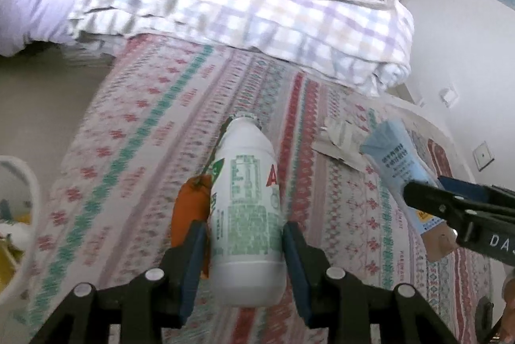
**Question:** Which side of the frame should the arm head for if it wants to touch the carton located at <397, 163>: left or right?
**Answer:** Right

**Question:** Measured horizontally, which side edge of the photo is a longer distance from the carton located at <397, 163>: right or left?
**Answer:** Left

